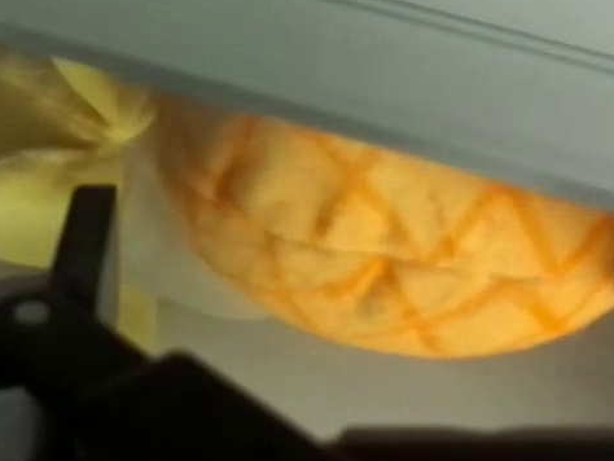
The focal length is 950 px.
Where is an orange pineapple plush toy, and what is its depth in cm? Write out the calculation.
Position in the image: (403, 255)
Opposite edges: (166, 191), (605, 313)
Span in the image = √((605 − 166)² + (313 − 191)²) = 456 px
True span ≈ 7.9 cm
Depth = focal length × true span ÷ span in the image = 950 × 7.9 ÷ 456 = 16.5 cm
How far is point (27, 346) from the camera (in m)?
0.109
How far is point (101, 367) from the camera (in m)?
0.102
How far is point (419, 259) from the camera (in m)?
0.156
